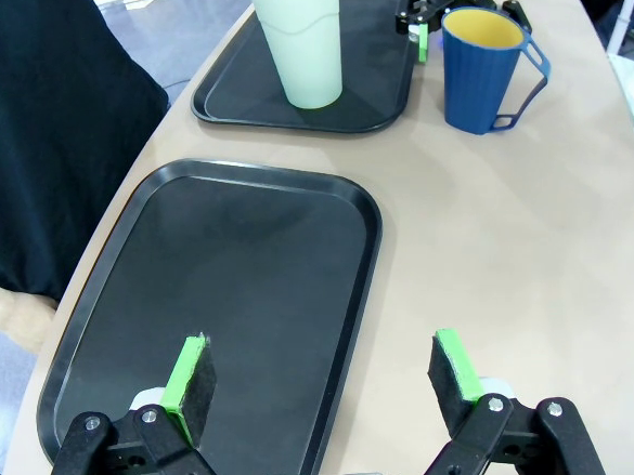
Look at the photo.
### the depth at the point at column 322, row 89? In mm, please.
409 millimetres.

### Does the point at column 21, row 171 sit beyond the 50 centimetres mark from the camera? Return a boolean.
False

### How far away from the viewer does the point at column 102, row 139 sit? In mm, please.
429 millimetres.

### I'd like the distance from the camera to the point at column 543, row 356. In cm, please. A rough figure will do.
26 centimetres.

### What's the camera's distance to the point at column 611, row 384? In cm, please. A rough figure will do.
24 centimetres.

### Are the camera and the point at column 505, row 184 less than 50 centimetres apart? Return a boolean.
True

